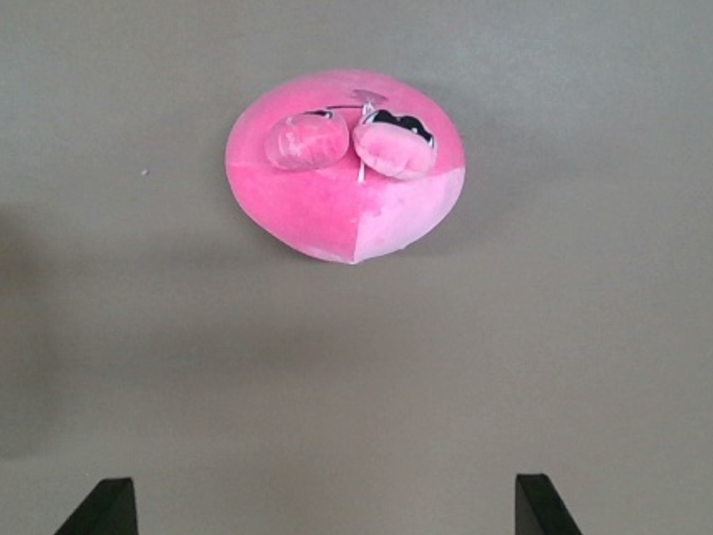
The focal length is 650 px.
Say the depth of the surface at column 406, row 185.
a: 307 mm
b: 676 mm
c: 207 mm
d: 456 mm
d
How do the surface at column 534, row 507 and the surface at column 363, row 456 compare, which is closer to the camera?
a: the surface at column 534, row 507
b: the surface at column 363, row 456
a
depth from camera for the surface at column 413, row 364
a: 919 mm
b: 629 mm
b
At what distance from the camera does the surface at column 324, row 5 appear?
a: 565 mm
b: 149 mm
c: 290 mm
a
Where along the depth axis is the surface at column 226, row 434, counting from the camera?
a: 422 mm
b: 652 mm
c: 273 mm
b
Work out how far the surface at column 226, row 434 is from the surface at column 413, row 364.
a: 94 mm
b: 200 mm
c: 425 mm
b
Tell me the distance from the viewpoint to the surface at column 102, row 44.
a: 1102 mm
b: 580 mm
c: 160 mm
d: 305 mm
b
